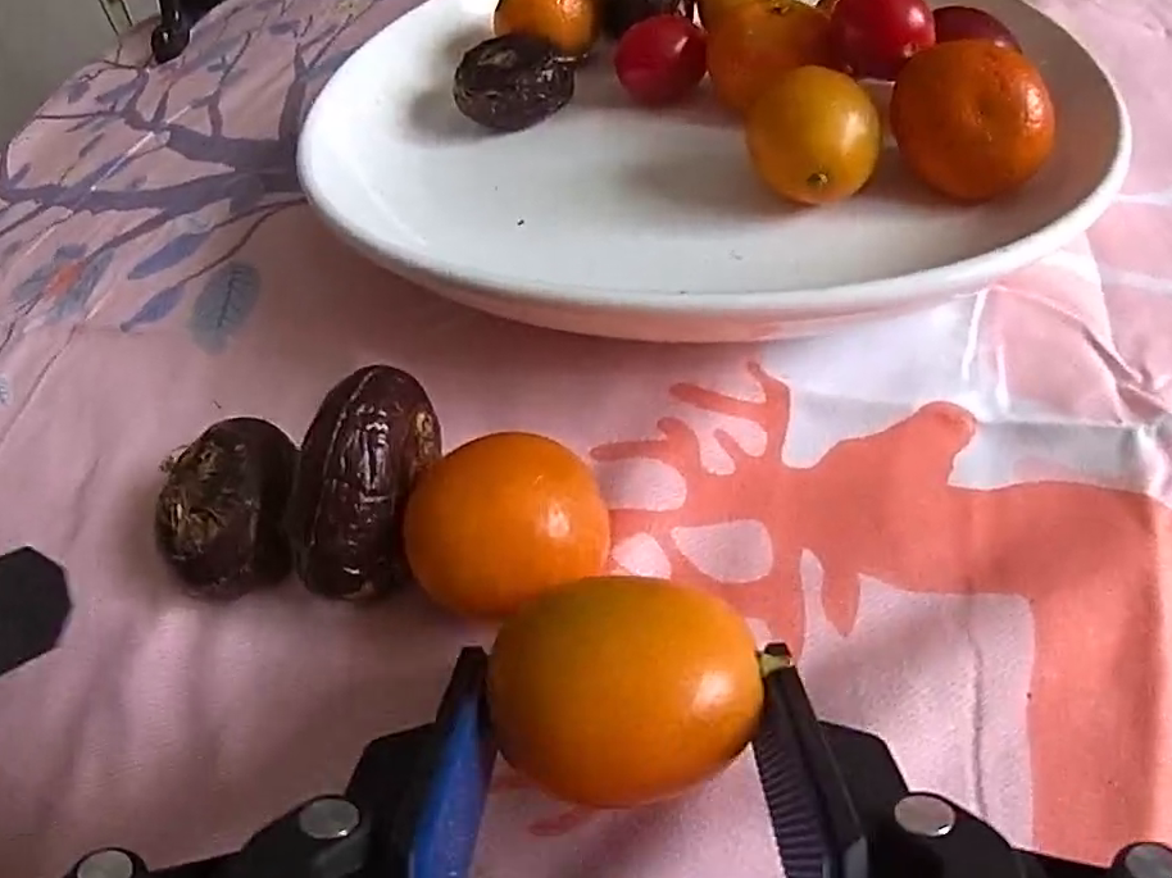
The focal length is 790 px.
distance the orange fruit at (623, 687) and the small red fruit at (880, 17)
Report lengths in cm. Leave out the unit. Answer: 19.3
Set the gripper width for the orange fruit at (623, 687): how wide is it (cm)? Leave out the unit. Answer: 3.8
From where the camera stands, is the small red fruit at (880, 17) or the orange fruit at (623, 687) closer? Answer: orange fruit
